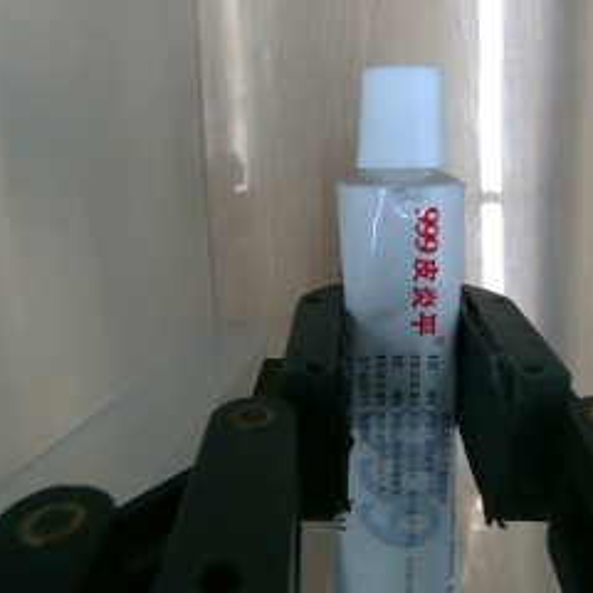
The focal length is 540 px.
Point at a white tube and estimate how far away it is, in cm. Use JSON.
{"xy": [401, 206], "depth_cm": 8.7}
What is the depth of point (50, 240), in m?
0.143
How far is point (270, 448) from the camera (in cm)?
6.5
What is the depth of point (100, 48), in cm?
13.4
